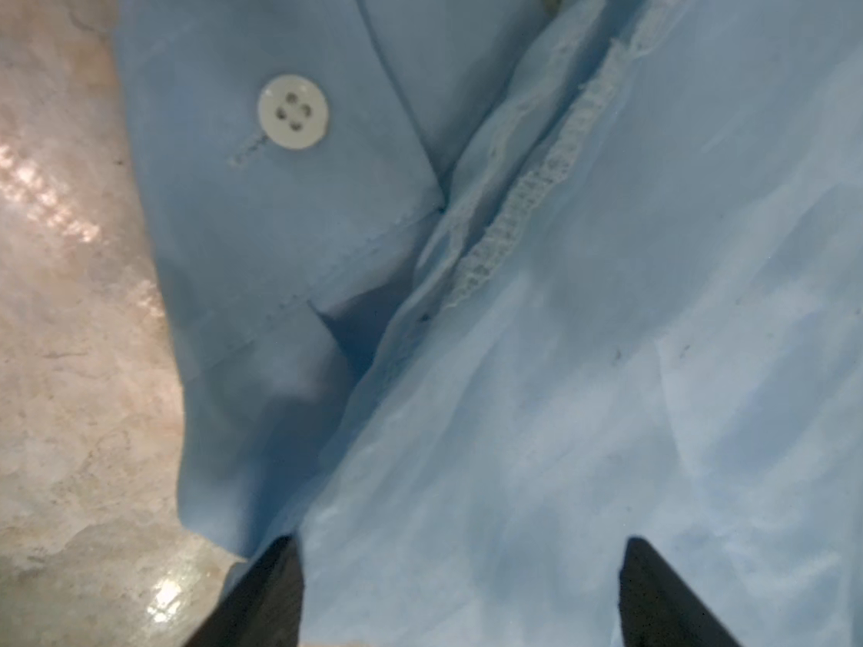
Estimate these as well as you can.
Input: How far is it, along the gripper's heading, from the fingertips to the cuff seen at (274, 54)? Round it. Reply in plain English.
Output: About 4 centimeters along the axis.
Input: Quick one: lateral offset from the jaws to the cuff seen at (274, 54)? Round it. Reply in plain English.
Output: Roughly 3 centimeters to the left.
Input: Could you tell me how far to the left or right the white button seen at (293, 112) is from the fingers? Round it. Reply in plain English.
Output: 3 centimeters to the left or so.
